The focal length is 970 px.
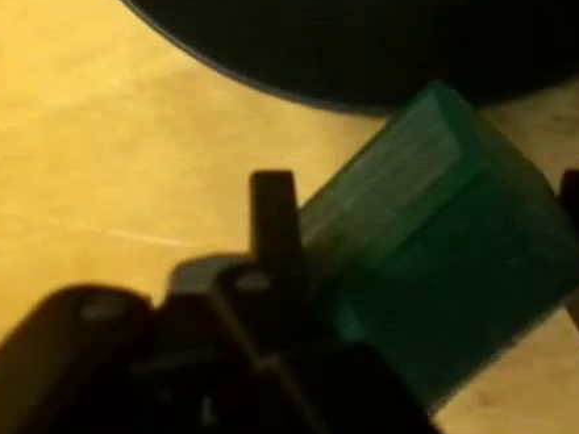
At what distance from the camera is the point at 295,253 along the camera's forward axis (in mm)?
137

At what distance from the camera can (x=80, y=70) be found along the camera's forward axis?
316 millimetres

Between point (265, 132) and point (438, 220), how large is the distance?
173 mm

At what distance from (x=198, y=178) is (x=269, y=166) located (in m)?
0.026

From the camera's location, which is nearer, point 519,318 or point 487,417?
point 519,318

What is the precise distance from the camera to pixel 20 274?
1.171ft

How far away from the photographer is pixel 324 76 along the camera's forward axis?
23.1 cm

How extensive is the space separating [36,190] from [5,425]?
0.254 metres

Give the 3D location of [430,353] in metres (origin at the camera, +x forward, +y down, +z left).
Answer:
(0.144, 0.020, -0.021)

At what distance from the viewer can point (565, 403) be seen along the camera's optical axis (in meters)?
0.318

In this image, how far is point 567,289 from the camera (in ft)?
0.464

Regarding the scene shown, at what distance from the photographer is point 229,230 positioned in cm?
32.7

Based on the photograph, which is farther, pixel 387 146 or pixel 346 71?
pixel 346 71

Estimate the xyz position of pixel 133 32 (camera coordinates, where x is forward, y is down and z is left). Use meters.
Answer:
(0.306, -0.059, 0.050)

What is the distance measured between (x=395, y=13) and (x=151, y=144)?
0.357ft

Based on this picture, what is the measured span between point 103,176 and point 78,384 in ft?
0.769

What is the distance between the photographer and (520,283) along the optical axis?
14.1 centimetres

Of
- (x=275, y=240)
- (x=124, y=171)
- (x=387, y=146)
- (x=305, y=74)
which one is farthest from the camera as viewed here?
(x=124, y=171)

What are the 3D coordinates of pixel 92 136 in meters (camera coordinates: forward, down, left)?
(0.325, -0.028, 0.067)

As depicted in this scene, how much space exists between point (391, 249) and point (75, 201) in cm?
21.7

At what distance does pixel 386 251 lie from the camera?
0.463ft

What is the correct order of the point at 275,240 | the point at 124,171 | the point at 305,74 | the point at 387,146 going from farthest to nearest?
the point at 124,171 > the point at 305,74 > the point at 387,146 > the point at 275,240
